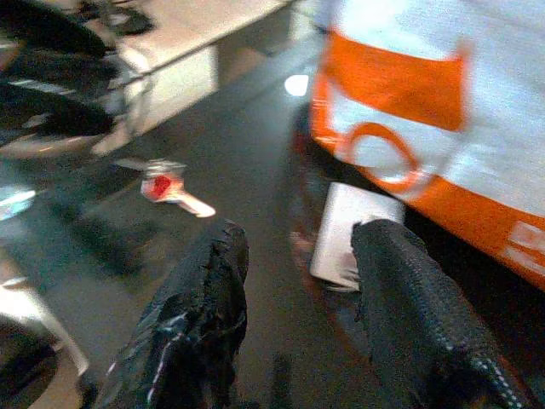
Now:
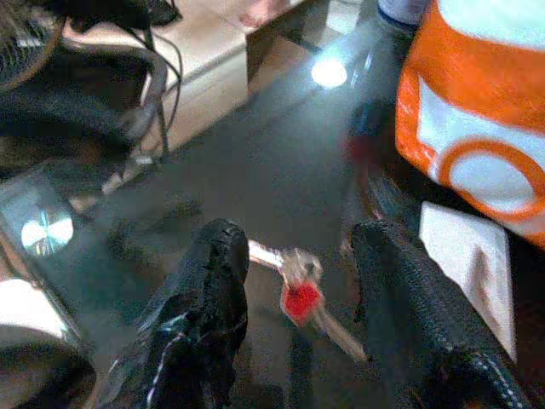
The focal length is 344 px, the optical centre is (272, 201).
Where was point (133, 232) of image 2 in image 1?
[86, 203]
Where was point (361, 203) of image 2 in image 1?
[282, 180]
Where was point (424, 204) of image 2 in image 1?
[333, 183]
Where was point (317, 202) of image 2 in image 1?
[245, 179]
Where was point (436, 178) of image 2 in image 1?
[340, 158]
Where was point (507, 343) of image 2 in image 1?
hidden
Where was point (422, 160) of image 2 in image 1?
[330, 144]
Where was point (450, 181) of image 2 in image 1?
[351, 160]
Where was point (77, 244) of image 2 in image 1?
[36, 213]
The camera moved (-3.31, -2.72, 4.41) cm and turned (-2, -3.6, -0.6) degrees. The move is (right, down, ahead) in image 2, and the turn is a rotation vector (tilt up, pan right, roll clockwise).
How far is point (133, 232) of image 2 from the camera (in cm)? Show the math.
Same point in image 1: (86, 203)
Lens distortion: small
Corrected for the turn = (86, 203) rotated by (2, 3.6, 0.6) degrees = (113, 189)
Shift in y = 189 - 232 = -43 px
Pixels from centre = 189 - 201 = -12 px
Depth = (focal length × move down - pixels from centre × move ahead) / shift = (344 × (-2.72) - (-12) × 4.41) / (-43) = (-935.68 - (-52.92)) / (-43) = -882.76 / (-43) = 20.5 cm
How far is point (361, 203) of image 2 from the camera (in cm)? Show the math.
Same point in image 1: (282, 180)
Lens distortion: small
Corrected for the turn = (282, 180) rotated by (2, 3.6, 0.6) degrees = (304, 168)
Shift in x = 304 - 361 = -57 px
Pixels from centre = 304 - 272 = 32 px
Depth = (focal length × move right - pixels from centre × move ahead) / shift = (344 × (-3.31) - 32 × 4.41) / (-57) = (-1138.64 - 141.12) / (-57) = -1279.76 / (-57) = 22.5 cm
